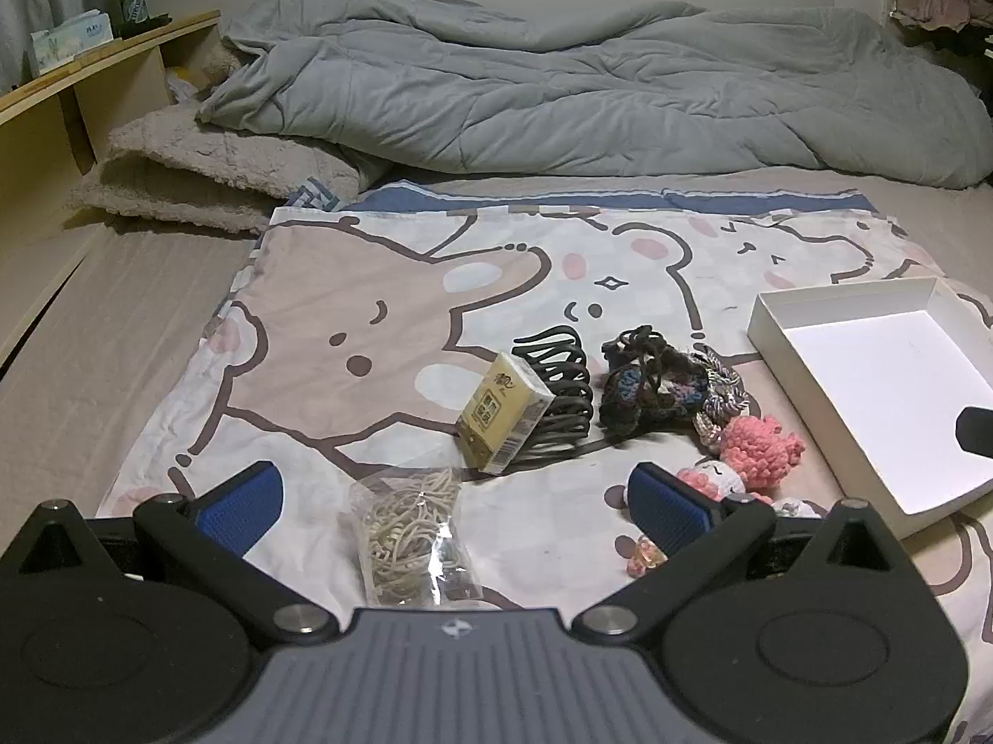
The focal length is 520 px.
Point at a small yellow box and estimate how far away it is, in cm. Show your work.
Location: (512, 397)
Endpoints: (470, 464), (530, 368)
Size in the image = √((530 - 470)² + (464 - 368)²) = 113 px
Actual size ≈ 8.4 cm
Depth = focal length · actual size / size in the image = 520 · 8.4 / 113 = 38.7 cm
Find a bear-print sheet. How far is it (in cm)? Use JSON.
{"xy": [345, 353], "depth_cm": 50.3}
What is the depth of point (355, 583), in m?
0.32
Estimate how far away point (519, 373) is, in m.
0.37
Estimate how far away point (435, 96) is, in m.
0.77
